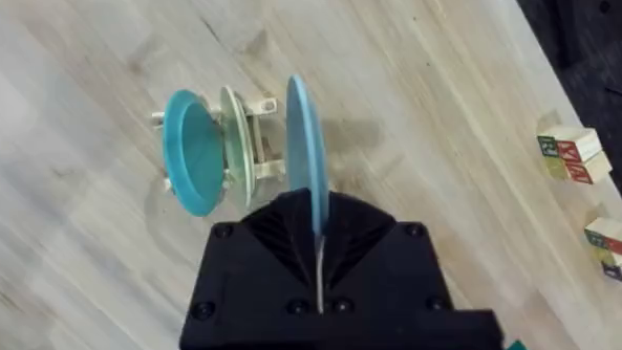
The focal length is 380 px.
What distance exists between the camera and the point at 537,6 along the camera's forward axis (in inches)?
55.55

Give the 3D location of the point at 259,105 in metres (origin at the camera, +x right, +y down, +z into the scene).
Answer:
(-0.054, -0.073, 0.403)

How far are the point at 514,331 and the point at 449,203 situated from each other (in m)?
0.222

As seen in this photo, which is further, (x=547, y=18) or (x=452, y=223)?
(x=547, y=18)

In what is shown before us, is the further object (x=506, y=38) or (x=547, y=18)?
(x=547, y=18)

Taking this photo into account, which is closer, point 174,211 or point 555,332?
point 174,211

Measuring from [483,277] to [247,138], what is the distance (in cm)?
38.5

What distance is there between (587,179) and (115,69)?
21.47 inches

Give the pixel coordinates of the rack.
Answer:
(255, 148)

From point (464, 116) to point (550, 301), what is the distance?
304 millimetres

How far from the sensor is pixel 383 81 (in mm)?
442

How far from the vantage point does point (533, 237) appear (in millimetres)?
519

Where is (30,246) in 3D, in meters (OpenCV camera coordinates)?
(-0.284, 0.073, 0.393)

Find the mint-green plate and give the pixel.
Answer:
(194,153)

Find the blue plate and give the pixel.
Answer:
[305, 148]

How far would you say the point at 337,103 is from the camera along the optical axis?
0.435 meters

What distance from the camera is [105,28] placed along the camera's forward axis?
1.232 ft

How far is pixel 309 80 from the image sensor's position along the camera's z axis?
1.391ft

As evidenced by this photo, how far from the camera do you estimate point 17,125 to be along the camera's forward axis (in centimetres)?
37.4

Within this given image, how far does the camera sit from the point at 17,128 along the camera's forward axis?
0.374 metres
